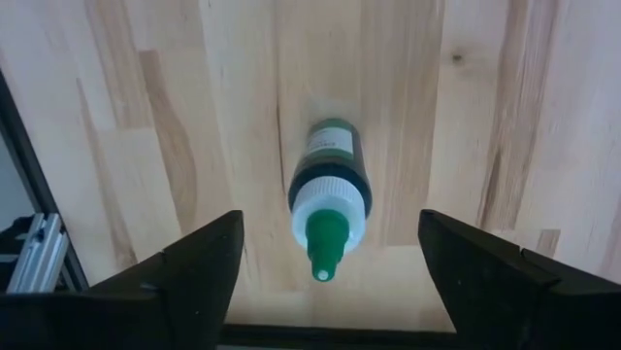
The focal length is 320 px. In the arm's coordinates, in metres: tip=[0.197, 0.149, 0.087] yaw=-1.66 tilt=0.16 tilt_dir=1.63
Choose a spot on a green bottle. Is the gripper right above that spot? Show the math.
Green bottle: at (329, 190)
Where the gripper would land: (340, 228)
Offset right in the image ≈ -0.005 m
Offset up in the image ≈ 0.012 m
Image right, in the arm's axes = (cos(yaw), sin(yaw)) = (cos(-1.66), sin(-1.66)) = (-0.089, -0.996)
Image up, in the arm's axes = (-sin(yaw), cos(yaw)) = (0.996, -0.089)
Move = offset right × image right + offset up × image up = -0.005 × (-0.089, -0.996) + 0.012 × (0.996, -0.089) = (0.012, 0.004) m
Goal = tip + move = (0.197, 0.149) + (0.012, 0.004) = (0.209, 0.153) m
Length of the move = √(0.012² + 0.004²) = 0.013 m
Lined up (within 0.02 m)? 0.013 < 0.02, so yes
